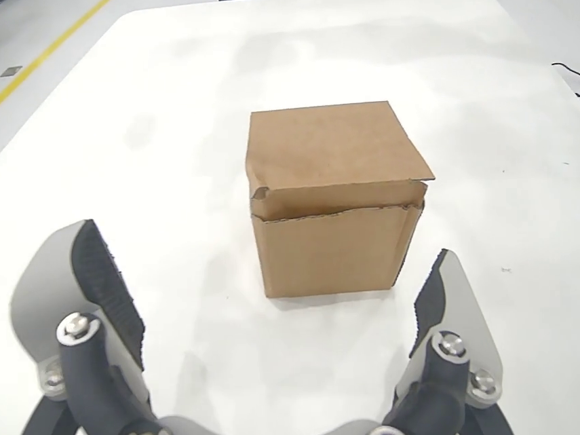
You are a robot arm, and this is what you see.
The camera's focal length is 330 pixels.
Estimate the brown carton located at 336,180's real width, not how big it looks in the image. 7.7 centimeters
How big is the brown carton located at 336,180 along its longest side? 10.9 centimeters
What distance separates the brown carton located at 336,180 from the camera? 13.9 centimeters
